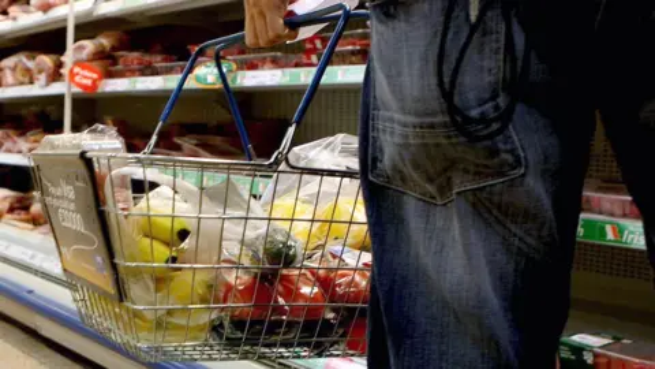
Given the plastic wrapped meat package at (98, 47) and the clear plastic produce bag at (321, 196), return the one closer to the camera. -> The clear plastic produce bag is closer.
Can you estimate how long the tomato at (343, 282) is? -> Looks like 0.08 m.
please estimate depth for the tomato at (343, 282) -> The depth is 1.43 m.
how big is the plastic wrapped meat package at (98, 47) lengthwise -> 0.20 m or so.
